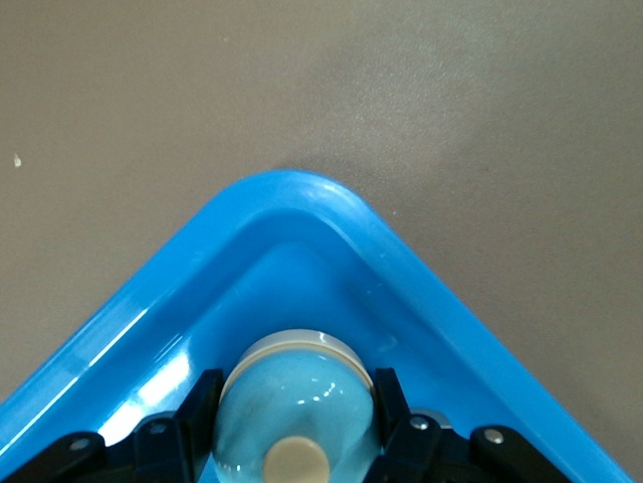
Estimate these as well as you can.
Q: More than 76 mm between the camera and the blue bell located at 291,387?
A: Yes.
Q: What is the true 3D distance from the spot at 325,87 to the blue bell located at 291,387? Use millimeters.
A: Best guess: 115 mm.
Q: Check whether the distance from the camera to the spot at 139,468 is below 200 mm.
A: Yes.
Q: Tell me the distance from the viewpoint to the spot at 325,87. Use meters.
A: It's 0.157 m away.
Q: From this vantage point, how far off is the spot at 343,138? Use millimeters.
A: Looks like 158 mm.
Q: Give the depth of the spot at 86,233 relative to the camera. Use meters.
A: The depth is 0.156 m.
